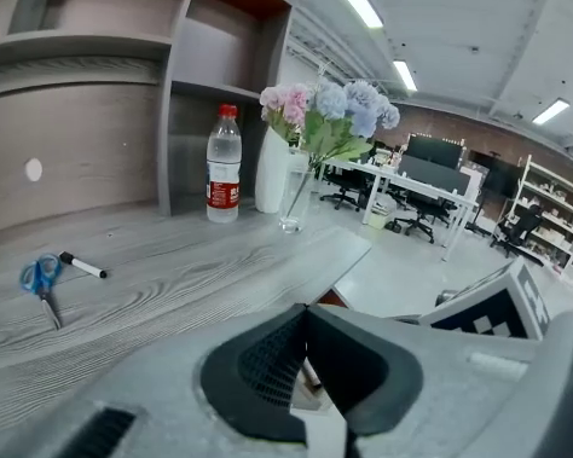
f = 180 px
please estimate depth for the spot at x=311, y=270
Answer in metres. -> The spot at x=311, y=270 sits about 0.284 m away.
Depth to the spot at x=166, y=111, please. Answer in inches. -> The depth is 10.4 in.
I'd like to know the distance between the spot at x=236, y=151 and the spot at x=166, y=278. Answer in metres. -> Around 0.238 m, point to point.
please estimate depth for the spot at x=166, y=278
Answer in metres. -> It's about 0.222 m away.
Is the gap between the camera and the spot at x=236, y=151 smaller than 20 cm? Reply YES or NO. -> NO.
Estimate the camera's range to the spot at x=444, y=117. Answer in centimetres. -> Close to 307.5 cm.
